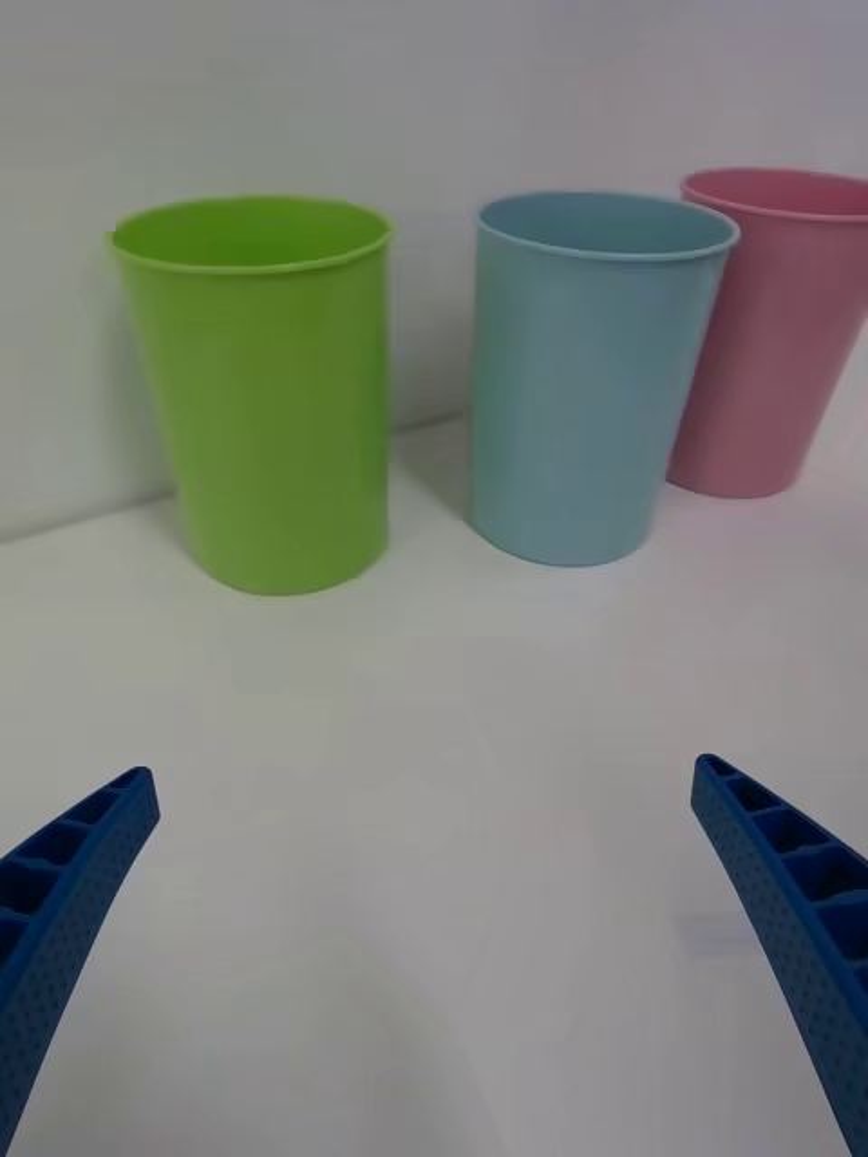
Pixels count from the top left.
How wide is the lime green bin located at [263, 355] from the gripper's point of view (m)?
Approximately 0.139 m.

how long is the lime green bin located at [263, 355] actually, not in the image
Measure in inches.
Approximately 10.4 in.

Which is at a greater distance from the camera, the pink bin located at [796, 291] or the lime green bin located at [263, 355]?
The pink bin.

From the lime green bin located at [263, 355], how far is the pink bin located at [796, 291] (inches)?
Approximately 14.6 in.

